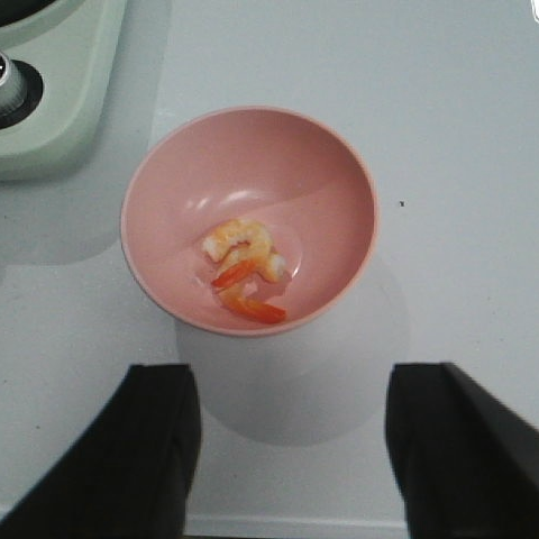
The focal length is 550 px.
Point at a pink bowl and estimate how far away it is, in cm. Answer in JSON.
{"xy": [268, 165], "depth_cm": 33.6}
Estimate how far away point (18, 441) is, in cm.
30.3
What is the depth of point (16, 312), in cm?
33.3
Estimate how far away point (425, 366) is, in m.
0.108
